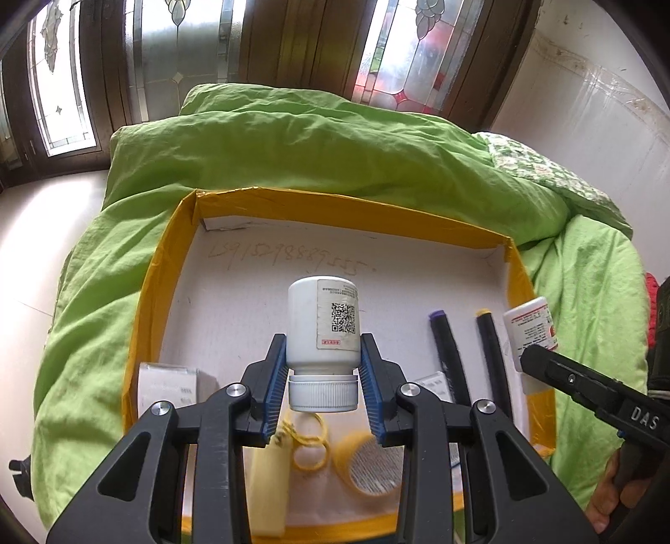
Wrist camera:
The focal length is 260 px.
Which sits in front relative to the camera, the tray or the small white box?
the small white box

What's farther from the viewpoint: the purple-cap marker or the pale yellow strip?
the purple-cap marker

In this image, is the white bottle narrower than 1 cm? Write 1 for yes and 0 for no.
0

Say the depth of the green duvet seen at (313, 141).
about 23.8 cm

